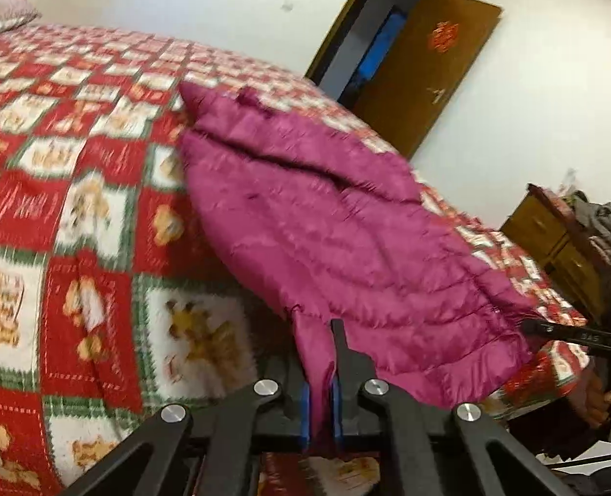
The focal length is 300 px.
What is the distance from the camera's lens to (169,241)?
221 millimetres

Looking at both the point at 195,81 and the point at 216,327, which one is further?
the point at 195,81

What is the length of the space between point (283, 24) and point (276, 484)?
104.05 inches

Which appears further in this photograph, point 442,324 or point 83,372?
point 442,324

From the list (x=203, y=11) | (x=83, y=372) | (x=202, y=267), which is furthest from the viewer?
(x=203, y=11)

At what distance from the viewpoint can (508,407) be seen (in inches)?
11.10

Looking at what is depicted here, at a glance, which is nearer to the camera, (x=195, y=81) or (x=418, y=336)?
(x=418, y=336)

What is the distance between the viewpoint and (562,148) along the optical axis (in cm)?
133.2

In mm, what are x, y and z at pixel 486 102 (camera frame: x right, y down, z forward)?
(1405, -1146, 1842)

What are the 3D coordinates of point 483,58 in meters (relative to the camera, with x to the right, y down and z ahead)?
(1.469, -1.598, 1.813)

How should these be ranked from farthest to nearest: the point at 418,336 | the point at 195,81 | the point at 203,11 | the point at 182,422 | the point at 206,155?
1. the point at 203,11
2. the point at 195,81
3. the point at 206,155
4. the point at 418,336
5. the point at 182,422

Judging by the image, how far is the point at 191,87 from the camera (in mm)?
389

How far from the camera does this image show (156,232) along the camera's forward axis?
221 mm

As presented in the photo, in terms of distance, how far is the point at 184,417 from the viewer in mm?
65

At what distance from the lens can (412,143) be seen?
7.891 ft

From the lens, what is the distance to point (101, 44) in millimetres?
608

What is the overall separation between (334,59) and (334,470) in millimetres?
4639

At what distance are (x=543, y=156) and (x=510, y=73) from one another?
0.762 m

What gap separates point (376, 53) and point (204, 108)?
4549 millimetres

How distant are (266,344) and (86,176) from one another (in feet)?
0.689

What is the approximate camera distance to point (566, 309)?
0.558 meters

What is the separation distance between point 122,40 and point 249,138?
0.942m

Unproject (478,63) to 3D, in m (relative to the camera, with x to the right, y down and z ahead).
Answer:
(1.432, -1.563, 1.863)
